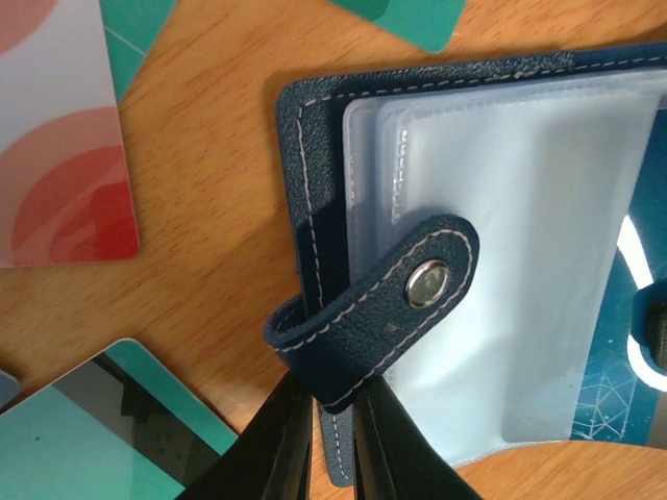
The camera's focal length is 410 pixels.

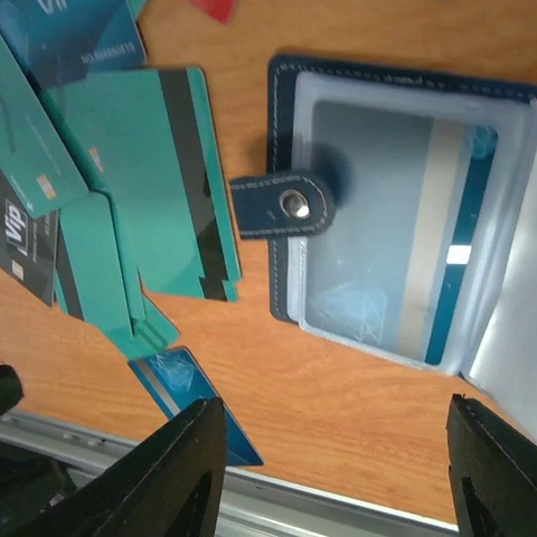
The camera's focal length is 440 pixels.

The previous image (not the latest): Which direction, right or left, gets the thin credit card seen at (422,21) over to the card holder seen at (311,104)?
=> left
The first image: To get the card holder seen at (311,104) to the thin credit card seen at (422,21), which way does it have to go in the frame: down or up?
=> up
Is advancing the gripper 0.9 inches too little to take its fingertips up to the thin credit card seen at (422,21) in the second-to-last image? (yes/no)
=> no
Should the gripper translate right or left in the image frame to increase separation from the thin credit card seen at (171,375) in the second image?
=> right
